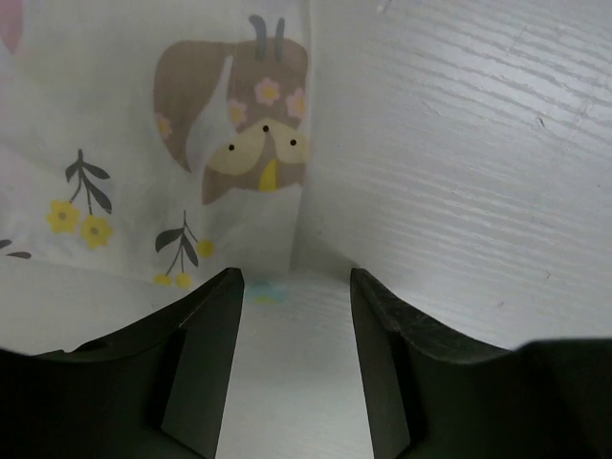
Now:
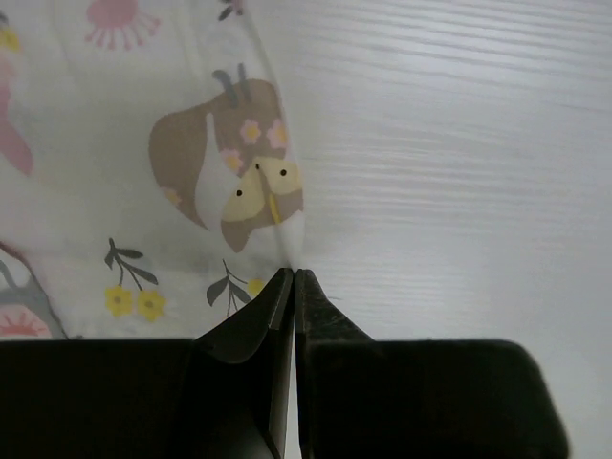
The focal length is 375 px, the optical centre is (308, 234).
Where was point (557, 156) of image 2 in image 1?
out of view
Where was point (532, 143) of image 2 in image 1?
out of view
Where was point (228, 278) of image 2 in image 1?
moved
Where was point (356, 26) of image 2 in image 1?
out of view
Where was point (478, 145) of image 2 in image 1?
out of view
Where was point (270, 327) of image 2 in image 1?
on the gripper
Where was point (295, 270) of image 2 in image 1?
on the gripper
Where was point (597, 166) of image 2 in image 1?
out of view
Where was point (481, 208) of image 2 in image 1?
out of view
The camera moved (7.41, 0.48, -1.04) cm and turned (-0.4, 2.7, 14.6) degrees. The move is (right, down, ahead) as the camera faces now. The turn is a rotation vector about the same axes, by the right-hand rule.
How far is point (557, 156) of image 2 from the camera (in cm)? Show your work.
Match in image 1: out of view, so can't triangulate
Depth ≈ 14.7 cm
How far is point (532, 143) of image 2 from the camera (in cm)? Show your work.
Match in image 1: out of view, so can't triangulate
Depth ≈ 14.5 cm
